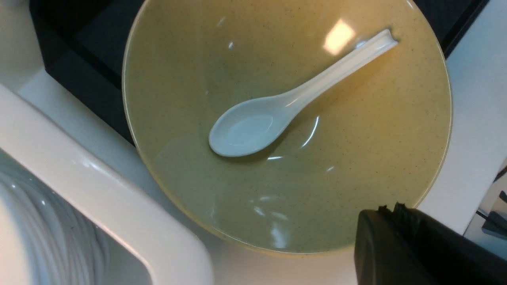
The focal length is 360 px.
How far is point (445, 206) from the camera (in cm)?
32.7
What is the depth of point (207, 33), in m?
0.281
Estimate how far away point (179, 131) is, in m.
0.253
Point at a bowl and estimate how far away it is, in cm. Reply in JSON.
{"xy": [219, 52], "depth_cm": 29.6}
